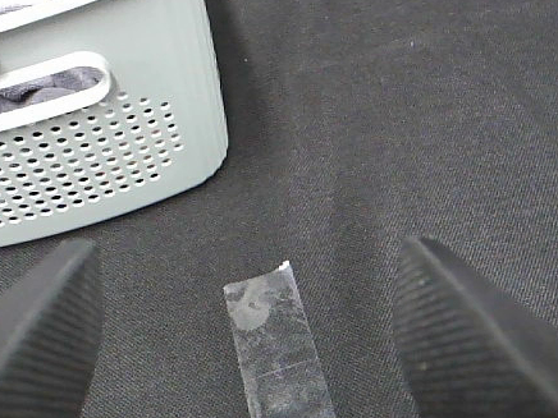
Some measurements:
The grey perforated basket at (x=53, y=168) lies to the gripper's left.
Along the gripper's pointing direction, the grey perforated basket at (x=53, y=168) lies ahead of the fingertips by 23.9 cm.
